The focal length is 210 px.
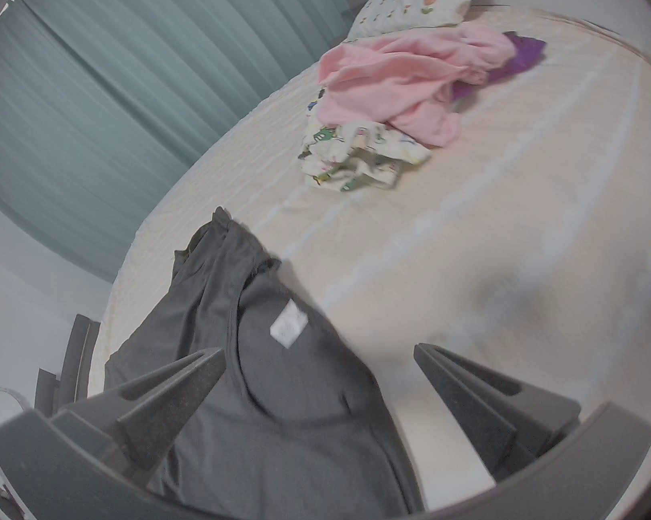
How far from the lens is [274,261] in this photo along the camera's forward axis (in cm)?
19.4

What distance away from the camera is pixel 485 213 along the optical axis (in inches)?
5.15

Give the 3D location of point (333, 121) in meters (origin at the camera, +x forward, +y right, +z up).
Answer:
(0.220, 0.012, 0.166)

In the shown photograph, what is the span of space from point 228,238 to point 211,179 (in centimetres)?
40.1

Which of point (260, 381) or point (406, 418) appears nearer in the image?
point (406, 418)

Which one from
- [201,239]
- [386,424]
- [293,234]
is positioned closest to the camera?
[386,424]

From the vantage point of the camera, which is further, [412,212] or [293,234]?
[293,234]

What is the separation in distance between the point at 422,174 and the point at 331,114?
13.8cm

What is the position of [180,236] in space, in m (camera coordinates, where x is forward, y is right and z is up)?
(0.434, -0.349, 0.052)

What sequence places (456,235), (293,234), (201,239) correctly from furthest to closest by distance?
(201,239), (293,234), (456,235)

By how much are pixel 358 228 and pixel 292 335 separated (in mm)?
106

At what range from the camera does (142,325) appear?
320 mm

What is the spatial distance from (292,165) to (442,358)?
309 mm

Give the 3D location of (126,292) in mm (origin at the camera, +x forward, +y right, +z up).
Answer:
(552, -705, -128)

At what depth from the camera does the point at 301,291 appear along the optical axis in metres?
0.181

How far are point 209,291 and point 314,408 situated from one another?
179mm

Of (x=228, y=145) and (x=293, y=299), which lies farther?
(x=228, y=145)

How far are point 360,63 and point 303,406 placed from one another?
304 mm

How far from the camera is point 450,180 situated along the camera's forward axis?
15.7cm

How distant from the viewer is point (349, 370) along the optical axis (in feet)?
0.422

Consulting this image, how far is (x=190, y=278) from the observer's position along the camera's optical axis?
0.275m

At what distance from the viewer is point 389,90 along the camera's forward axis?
0.154 metres

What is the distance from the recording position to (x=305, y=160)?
0.788 feet
